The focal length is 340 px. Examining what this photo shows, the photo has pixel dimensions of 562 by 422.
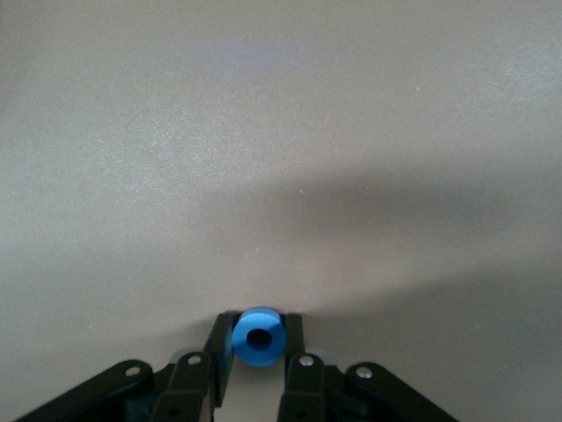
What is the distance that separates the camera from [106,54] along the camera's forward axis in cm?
15.4

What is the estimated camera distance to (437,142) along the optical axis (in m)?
0.146

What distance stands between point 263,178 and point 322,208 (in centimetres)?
3.0

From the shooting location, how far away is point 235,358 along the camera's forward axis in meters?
0.163

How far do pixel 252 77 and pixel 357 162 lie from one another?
0.060 metres

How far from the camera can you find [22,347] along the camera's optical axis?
0.564 ft

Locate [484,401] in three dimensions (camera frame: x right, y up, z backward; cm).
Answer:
(9.4, -8.8, -15.7)

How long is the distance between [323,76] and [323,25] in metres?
0.022

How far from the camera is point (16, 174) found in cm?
16.3

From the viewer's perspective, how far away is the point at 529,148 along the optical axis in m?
0.144

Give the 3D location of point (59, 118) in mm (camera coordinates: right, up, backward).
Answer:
(-105, 44, -158)

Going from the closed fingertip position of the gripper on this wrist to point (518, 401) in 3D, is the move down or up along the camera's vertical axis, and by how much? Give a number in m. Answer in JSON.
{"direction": "down", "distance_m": 0.027}

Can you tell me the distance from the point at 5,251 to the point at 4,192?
2.9 centimetres

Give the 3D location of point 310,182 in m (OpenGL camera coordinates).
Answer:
(0.012, 0.013, -0.152)

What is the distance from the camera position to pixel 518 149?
0.473 ft

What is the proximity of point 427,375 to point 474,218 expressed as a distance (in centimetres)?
7.6

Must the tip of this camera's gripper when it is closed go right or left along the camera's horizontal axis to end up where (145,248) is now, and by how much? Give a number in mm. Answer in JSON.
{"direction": "left", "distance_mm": 55}

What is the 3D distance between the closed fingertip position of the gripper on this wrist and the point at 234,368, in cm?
2.0

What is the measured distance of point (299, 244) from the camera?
0.156 metres

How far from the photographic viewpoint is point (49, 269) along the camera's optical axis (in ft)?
0.546

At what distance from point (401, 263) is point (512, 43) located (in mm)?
103

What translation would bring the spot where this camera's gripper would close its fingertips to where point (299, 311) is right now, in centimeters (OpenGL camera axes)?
(1.9, 1.3, 0.5)
